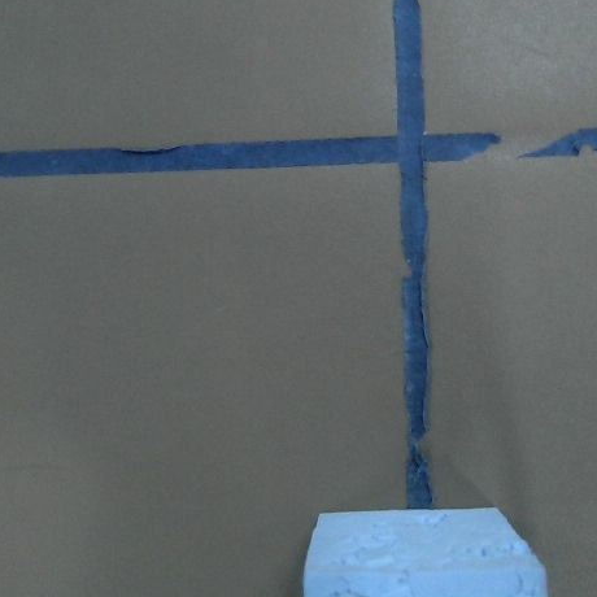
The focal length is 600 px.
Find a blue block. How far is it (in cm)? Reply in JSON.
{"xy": [387, 558], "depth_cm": 16.2}
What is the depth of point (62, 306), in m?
0.222
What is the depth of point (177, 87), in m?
0.226
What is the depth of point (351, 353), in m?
0.215
